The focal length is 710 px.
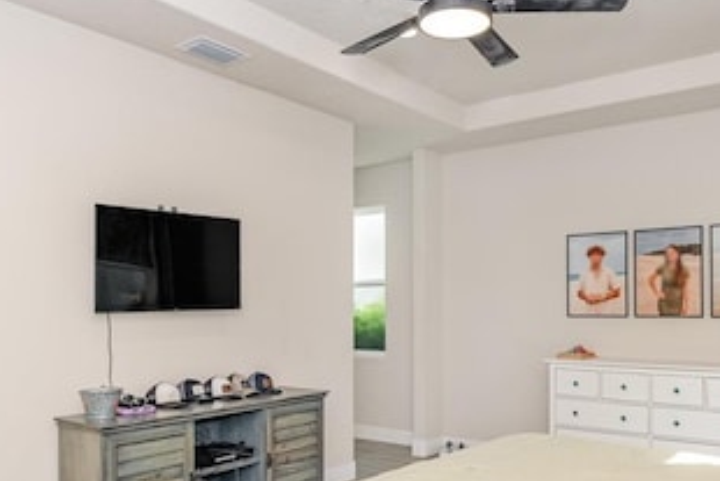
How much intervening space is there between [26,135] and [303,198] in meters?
1.97

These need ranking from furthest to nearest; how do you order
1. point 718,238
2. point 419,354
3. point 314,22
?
point 419,354 > point 718,238 > point 314,22

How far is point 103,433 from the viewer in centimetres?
328

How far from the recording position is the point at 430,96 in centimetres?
538

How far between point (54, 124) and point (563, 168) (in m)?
3.89

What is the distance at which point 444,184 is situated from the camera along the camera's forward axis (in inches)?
259

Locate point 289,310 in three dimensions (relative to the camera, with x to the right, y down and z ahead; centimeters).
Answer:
(-49, 50, 496)

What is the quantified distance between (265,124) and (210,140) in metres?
0.50

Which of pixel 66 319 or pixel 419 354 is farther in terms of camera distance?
pixel 419 354

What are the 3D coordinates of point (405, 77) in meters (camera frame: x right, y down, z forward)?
(0.33, -1.13, 5.10)

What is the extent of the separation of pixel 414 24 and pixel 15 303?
2.30m

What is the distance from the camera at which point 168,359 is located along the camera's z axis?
4159mm

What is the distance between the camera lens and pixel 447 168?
6.58 metres

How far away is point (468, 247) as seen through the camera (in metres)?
6.41

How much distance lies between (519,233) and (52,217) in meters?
3.81

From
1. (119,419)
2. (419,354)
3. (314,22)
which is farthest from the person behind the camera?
(419,354)

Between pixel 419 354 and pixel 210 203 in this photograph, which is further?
pixel 419 354

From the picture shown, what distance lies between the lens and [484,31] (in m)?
2.91

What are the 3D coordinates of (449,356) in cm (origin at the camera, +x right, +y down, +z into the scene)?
(83, 108, 646)

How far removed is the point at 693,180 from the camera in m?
5.22

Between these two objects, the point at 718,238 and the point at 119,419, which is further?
the point at 718,238

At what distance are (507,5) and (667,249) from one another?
10.2 feet

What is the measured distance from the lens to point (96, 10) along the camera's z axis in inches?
142
